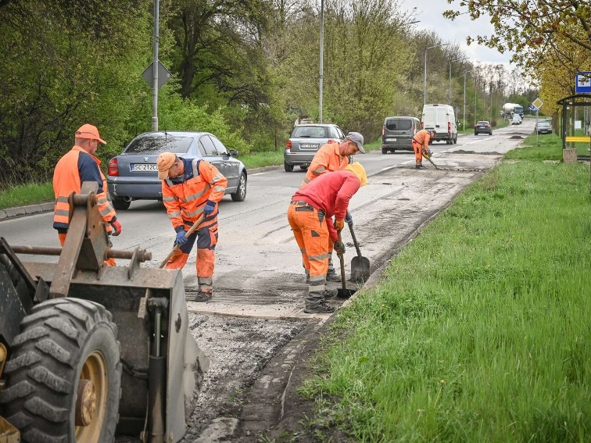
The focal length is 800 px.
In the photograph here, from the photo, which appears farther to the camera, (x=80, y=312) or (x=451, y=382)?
(x=451, y=382)

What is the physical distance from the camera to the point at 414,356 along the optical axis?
4.93 meters

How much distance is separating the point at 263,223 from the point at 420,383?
30.5 feet

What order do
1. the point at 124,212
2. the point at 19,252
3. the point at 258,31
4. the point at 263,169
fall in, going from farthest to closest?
the point at 258,31
the point at 263,169
the point at 124,212
the point at 19,252

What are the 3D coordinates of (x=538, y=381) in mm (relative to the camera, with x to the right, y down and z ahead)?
(1277, 843, 4193)

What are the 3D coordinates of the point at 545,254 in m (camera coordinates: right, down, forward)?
(2.65, 0.35, 8.46)

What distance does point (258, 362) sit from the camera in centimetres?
580

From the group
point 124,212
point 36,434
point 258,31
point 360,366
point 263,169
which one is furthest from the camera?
point 258,31

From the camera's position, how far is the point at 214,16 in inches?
1318

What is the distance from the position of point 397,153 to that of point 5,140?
26196 millimetres

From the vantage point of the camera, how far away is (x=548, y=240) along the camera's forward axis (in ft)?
31.1

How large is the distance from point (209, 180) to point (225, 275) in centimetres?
154

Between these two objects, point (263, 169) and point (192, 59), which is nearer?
point (263, 169)

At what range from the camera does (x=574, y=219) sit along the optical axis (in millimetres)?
11176

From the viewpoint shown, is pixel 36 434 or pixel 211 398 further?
pixel 211 398

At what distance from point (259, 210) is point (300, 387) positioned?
10905 millimetres

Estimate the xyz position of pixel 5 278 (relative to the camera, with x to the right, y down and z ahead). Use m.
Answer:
(-1.20, 0.23, 3.28)

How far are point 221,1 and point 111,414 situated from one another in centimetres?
3081

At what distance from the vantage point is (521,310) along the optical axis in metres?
5.89

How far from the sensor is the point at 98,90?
19.7 m

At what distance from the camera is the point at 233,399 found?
5.00 metres

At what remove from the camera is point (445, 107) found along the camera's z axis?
5226 cm

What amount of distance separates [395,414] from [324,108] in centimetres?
4499
